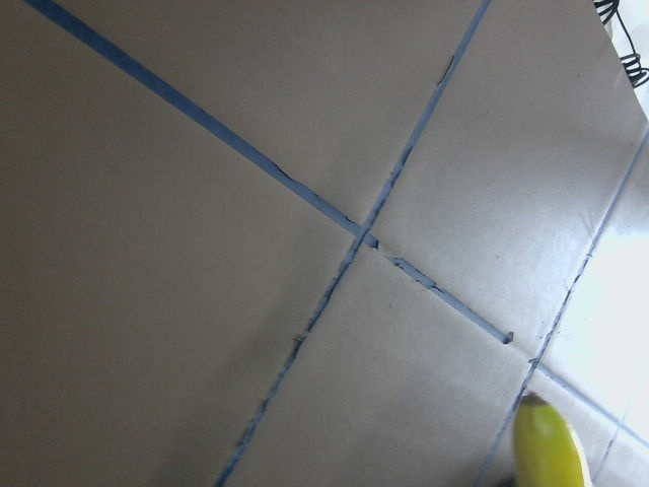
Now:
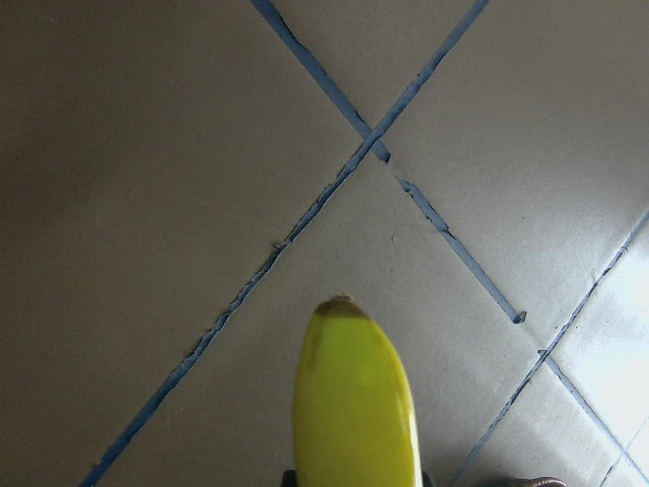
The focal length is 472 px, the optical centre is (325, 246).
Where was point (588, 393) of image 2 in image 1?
[579, 383]
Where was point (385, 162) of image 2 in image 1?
[376, 248]
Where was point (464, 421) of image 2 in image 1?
[475, 436]
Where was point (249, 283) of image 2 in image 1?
[280, 374]
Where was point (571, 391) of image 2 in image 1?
[563, 386]
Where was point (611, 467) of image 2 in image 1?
[611, 441]
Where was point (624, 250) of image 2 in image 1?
[589, 256]
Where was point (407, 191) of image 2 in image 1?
[397, 265]
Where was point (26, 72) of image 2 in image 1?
[87, 265]
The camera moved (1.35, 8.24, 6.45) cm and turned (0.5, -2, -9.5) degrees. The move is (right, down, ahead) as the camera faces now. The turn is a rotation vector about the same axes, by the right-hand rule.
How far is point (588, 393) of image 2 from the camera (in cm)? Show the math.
Match in image 1: (579, 383)
Lens distortion: small
Without the rotation = (579, 383) rotated by (-0.5, 2, 9.5) degrees = (574, 432)
Disparity in y = 432 - 393 = 39 px
Pixels from centre = 432 - 246 = 186 px
Depth = (focal length * move down - pixels from centre * move ahead) / disparity = (472 * 8.24 - 186 * 6.45) / 39 = (3889.28 - 1199.7) / 39 = 2689.58 / 39 = 69.0 cm
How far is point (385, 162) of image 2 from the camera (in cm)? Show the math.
Match in image 1: (376, 248)
Lens distortion: small
Without the rotation = (376, 248) rotated by (-0.5, 2, 9.5) degrees = (391, 262)
Disparity in y = 262 - 162 = 100 px
Pixels from centre = 262 - 246 = 16 px
Depth = (focal length * move down - pixels from centre * move ahead) / disparity = (472 * 8.24 - 16 * 6.45) / 100 = (3889.28 - 103.2) / 100 = 3786.08 / 100 = 37.9 cm
